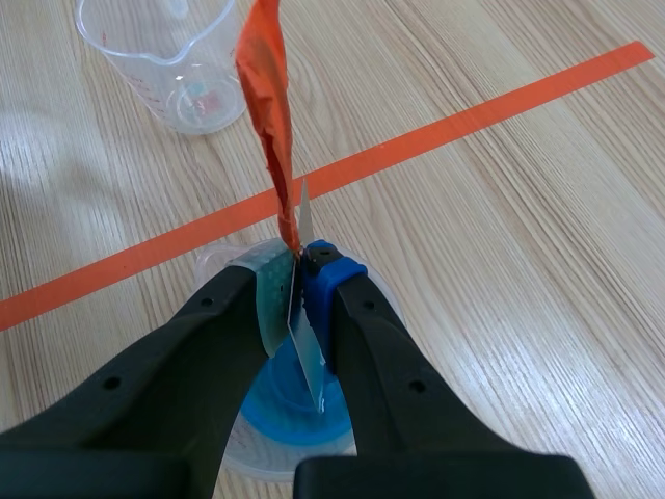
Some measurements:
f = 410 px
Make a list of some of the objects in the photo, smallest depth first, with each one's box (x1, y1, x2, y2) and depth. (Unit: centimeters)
- clear plastic cup: [194, 243, 403, 482]; 21.2 cm
- clear measuring cup: [75, 0, 245, 134]; 24.4 cm
- orange tape strip: [0, 42, 654, 331]; 26.7 cm

